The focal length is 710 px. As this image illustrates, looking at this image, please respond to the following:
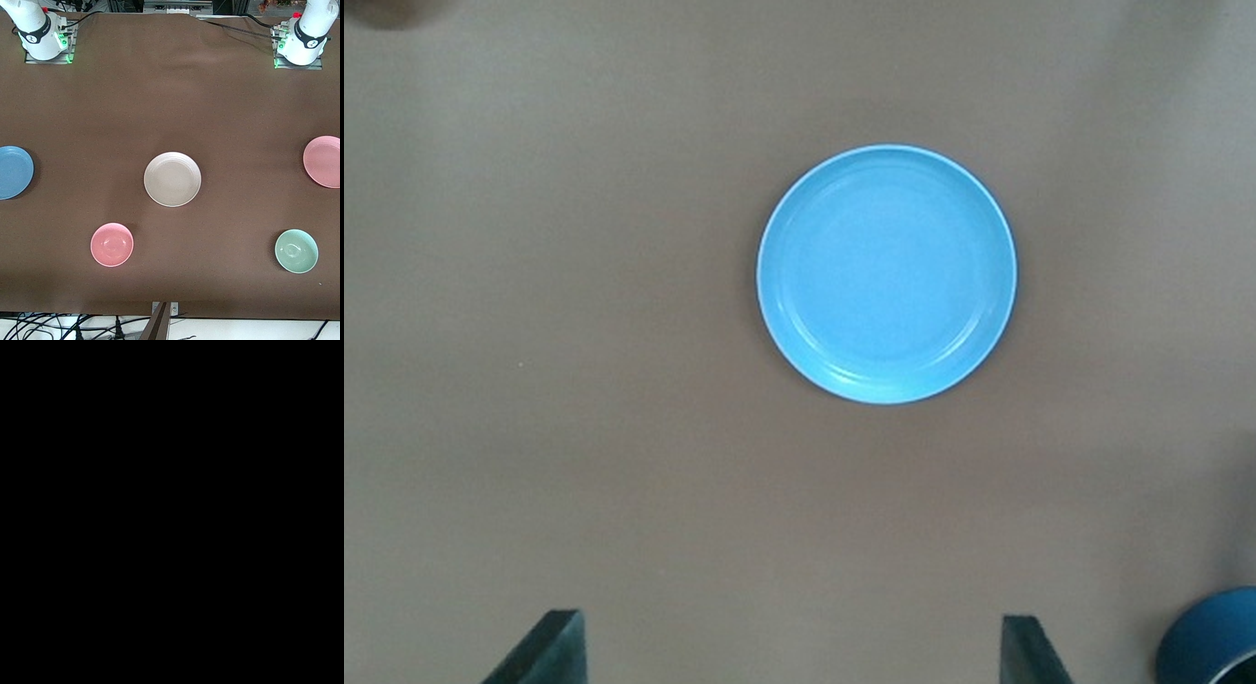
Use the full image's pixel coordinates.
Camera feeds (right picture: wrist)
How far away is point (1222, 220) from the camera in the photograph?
0.532m

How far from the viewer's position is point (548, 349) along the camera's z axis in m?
0.599

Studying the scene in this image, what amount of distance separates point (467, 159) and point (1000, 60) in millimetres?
416

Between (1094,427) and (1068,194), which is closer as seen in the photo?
(1068,194)

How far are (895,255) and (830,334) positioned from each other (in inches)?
3.25

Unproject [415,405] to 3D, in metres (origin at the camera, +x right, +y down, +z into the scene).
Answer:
(-0.327, 0.055, 0.619)

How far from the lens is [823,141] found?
21.46 inches

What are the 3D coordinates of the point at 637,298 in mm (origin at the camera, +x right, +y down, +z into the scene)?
(-131, -35, 583)

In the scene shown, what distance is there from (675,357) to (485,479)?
20.7cm

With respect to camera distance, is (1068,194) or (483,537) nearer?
(1068,194)

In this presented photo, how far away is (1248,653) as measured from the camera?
524 millimetres

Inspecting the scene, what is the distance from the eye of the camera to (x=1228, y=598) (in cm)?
58.7

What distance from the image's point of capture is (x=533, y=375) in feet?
1.985

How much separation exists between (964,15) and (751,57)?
0.524ft

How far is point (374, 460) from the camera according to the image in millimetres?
634

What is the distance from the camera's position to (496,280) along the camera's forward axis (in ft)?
1.934

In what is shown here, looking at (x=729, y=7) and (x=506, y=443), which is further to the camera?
(x=506, y=443)
